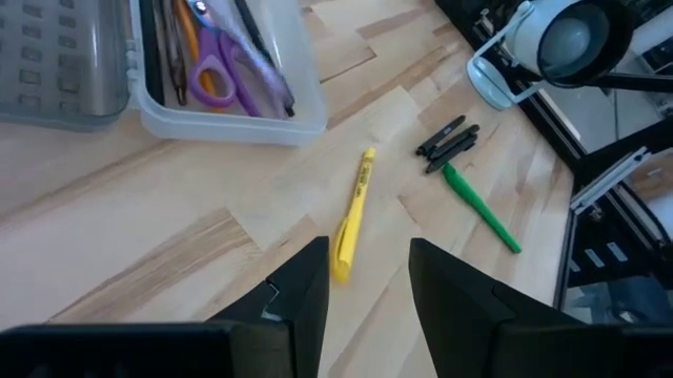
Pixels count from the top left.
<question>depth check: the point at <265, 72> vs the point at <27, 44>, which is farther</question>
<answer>The point at <265, 72>.</answer>
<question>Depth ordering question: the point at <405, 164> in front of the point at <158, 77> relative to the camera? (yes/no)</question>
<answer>No.</answer>
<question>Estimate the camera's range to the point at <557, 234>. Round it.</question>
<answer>Approximately 50 centimeters.</answer>
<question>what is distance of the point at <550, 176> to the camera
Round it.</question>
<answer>Approximately 57 centimeters.</answer>
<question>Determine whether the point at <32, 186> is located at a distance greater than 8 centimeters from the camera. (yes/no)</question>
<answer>Yes.</answer>
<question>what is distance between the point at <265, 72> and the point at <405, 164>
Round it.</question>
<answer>Approximately 17 centimeters.</answer>
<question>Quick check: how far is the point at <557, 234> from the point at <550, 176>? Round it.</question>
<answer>Approximately 12 centimeters.</answer>
